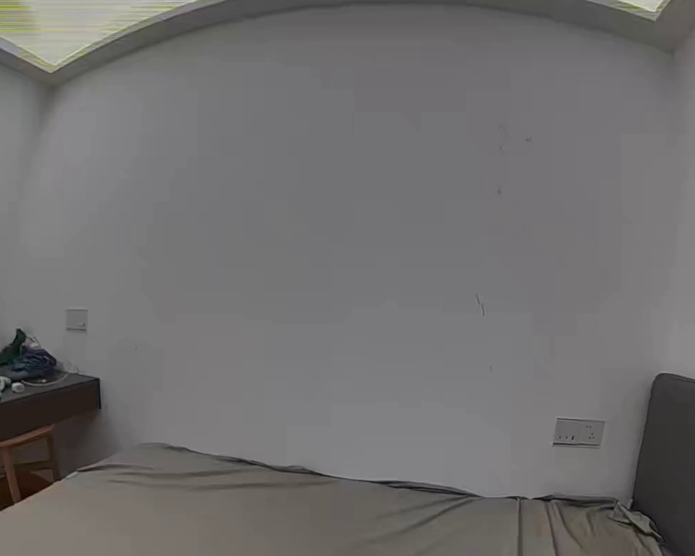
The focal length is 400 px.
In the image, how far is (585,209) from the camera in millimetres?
1178

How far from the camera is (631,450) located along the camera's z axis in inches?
40.68

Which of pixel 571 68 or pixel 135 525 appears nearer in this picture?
pixel 135 525

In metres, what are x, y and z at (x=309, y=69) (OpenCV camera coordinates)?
(-0.197, -0.832, 1.501)

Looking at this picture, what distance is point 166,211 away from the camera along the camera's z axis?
1.59 m

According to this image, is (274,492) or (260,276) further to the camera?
(260,276)

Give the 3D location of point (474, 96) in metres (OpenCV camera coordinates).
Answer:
(0.405, -0.674, 1.322)

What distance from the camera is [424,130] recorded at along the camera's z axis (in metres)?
1.35

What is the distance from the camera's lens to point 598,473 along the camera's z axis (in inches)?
41.58

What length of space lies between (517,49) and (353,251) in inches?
39.05

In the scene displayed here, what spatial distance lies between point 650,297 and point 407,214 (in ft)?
2.91

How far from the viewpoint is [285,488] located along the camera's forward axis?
1.19m

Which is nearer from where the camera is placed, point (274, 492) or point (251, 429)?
point (274, 492)

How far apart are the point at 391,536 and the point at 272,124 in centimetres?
146.4

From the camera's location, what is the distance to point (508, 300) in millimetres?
1214

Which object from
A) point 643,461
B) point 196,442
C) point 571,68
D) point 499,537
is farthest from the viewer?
point 196,442

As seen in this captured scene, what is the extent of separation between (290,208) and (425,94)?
622mm

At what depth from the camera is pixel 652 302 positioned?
107.9 cm

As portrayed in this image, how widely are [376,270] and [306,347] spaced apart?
1.160 feet

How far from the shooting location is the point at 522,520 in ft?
3.10

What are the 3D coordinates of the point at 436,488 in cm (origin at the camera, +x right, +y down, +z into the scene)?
(28.4, 71.8, 120.1)

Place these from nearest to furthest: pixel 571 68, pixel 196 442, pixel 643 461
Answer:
pixel 643 461 → pixel 571 68 → pixel 196 442

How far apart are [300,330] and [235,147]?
2.522ft
